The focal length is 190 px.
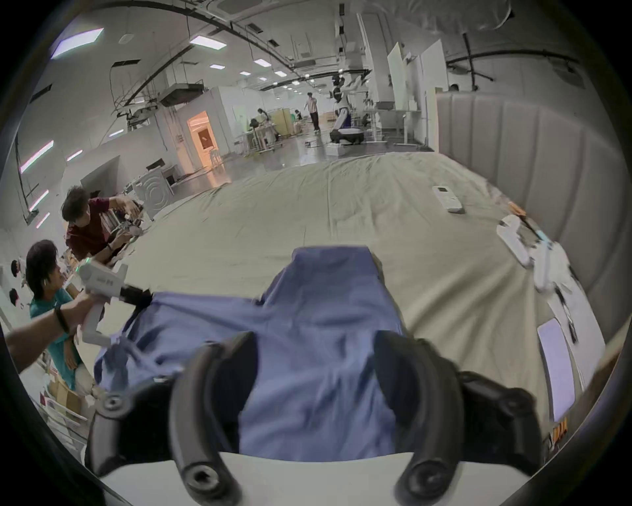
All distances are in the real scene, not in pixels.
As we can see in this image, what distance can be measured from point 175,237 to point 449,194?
0.944 m

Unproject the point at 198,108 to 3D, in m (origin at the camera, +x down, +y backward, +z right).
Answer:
(-5.330, -4.616, -4.329)

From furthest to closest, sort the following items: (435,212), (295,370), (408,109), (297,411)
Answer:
(408,109) > (435,212) > (295,370) > (297,411)

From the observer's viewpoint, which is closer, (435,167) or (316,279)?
(316,279)

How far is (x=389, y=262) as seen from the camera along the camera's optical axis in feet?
1.024

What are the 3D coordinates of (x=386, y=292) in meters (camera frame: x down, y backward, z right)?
(0.057, -0.261, 0.104)

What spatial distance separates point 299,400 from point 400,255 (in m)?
0.280

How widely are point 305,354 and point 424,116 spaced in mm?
3770

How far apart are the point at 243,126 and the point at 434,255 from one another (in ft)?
25.110

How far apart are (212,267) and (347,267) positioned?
0.308m

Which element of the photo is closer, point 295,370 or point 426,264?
point 295,370

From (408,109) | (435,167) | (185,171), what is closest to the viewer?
(435,167)

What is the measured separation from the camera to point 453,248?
29.9 cm

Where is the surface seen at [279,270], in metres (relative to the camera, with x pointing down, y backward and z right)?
(0.033, -0.348, -0.069)

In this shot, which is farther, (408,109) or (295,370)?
(408,109)

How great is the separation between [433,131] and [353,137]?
5.200 feet

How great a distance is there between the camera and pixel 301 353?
217 millimetres

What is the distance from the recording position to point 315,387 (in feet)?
0.589

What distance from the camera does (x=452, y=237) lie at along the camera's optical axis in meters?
0.322

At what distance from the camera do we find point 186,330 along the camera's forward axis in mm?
267

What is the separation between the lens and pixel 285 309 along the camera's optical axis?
269 millimetres

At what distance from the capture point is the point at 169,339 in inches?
9.95

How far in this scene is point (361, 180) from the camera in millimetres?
604
